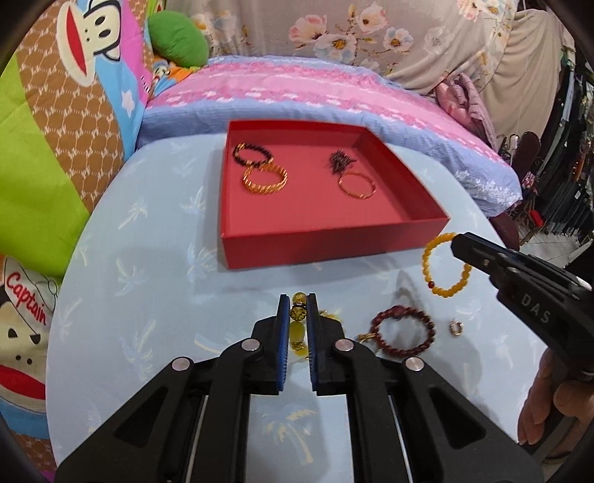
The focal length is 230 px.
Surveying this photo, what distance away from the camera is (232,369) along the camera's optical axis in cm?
6.5

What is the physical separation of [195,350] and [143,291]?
7.9cm

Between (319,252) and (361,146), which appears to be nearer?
(319,252)

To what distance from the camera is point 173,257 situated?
0.206 metres

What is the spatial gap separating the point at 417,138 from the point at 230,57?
3.102ft

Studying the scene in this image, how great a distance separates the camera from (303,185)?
300 millimetres

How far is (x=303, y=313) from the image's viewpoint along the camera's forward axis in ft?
0.406

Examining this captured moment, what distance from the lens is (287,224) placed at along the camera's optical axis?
250 millimetres

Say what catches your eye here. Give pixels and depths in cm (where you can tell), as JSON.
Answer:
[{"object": "gold chain bracelet", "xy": [264, 179]}, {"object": "light blue palm-print cloth", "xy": [149, 297], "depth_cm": 17.4}, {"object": "thin gold bangle", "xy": [356, 185]}, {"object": "dark beaded bracelet", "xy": [251, 154]}, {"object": "yellow-orange bead bracelet", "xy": [443, 266]}, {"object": "dark red bead bracelet", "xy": [403, 331]}]

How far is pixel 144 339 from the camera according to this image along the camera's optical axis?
0.150 meters

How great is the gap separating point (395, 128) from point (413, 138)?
53mm

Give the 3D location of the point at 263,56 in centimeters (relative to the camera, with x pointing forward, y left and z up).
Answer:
(86.9, 17.1, 93.8)

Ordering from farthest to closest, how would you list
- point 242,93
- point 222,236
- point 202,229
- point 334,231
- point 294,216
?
point 242,93
point 294,216
point 202,229
point 334,231
point 222,236

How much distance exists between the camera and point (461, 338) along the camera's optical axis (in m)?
0.183

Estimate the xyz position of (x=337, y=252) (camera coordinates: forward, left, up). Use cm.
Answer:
(21.7, -3.9, -1.1)

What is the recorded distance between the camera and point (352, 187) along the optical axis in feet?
1.029

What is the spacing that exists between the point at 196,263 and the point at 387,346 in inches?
7.58

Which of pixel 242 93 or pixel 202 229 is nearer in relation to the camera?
pixel 202 229
